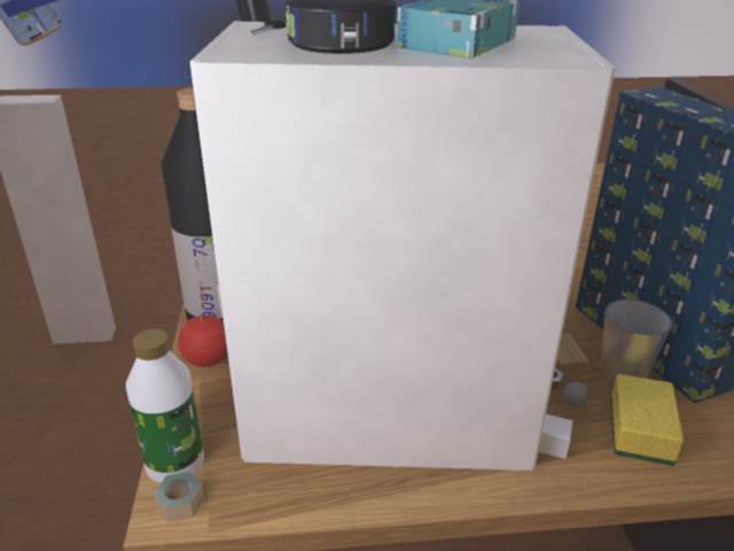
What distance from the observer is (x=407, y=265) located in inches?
21.27

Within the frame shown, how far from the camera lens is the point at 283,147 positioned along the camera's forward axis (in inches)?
19.30

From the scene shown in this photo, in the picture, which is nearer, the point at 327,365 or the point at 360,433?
the point at 327,365

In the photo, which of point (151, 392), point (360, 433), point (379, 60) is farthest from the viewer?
point (360, 433)

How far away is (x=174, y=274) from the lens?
101.82 inches

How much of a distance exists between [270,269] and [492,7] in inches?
10.62

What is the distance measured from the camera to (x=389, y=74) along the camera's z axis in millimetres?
460

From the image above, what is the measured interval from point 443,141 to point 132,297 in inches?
85.76

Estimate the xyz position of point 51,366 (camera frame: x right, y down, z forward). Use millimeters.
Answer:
(-1016, 293, 2095)

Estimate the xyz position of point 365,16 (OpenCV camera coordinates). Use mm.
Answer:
(-1, -188, 474)

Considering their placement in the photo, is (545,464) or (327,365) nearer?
(327,365)

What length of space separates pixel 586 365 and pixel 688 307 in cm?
13.2

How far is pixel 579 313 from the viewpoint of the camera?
0.900 m

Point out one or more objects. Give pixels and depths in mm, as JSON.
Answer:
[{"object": "cube", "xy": [555, 436], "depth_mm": 662}, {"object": "bottle", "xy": [163, 408], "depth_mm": 593}, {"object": "ball", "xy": [575, 394], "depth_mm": 725}, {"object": "box", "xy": [457, 25], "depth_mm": 474}]

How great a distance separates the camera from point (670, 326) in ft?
2.364

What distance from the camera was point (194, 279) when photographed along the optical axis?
787 millimetres

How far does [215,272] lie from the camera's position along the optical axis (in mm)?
781

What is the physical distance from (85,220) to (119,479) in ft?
2.602
